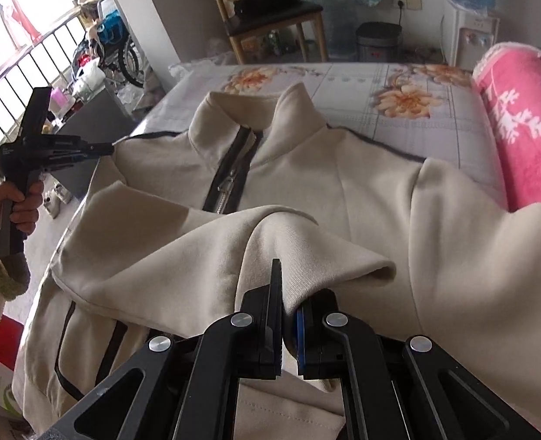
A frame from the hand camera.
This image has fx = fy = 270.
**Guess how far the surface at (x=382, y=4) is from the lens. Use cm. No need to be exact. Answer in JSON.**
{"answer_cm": 101}

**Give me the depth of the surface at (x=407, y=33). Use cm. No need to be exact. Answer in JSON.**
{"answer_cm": 110}

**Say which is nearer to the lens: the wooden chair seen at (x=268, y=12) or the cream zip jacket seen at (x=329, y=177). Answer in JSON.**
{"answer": "cream zip jacket"}

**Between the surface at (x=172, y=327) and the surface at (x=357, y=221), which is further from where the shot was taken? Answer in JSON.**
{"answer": "surface at (x=357, y=221)"}

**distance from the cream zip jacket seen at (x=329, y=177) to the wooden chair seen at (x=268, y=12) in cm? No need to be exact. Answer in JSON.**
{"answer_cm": 101}

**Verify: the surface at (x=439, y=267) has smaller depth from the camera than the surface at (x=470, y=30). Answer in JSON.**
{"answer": true}

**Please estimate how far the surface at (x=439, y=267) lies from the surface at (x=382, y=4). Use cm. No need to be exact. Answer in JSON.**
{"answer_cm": 154}

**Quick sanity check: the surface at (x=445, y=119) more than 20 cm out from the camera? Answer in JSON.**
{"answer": true}

